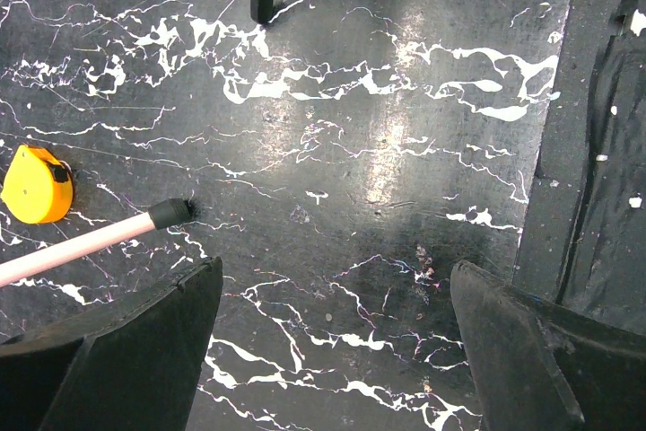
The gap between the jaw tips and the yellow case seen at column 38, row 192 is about thirty centimetres.
